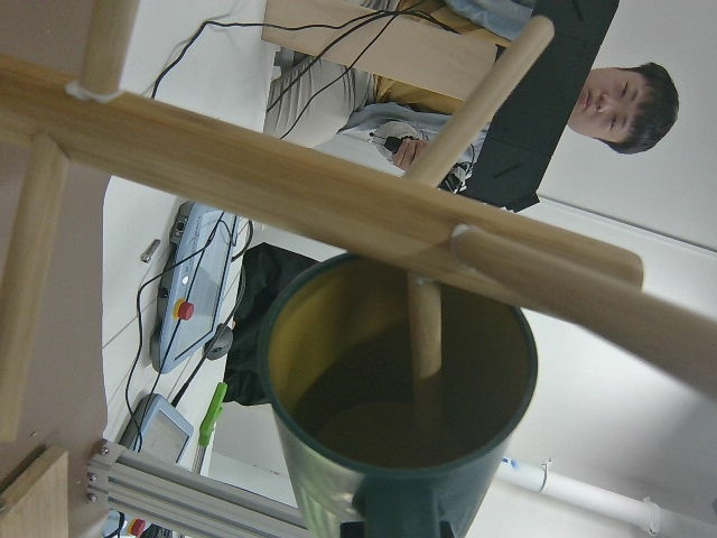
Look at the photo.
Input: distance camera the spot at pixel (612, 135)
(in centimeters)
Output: 121.4 centimeters
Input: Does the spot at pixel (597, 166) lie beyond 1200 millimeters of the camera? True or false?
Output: true
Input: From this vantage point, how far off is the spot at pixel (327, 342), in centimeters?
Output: 18.0 centimeters
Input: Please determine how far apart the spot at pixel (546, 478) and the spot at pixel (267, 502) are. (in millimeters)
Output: 2360 millimeters
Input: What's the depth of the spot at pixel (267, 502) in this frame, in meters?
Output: 0.521 meters
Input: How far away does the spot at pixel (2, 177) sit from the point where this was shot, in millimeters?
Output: 300 millimeters
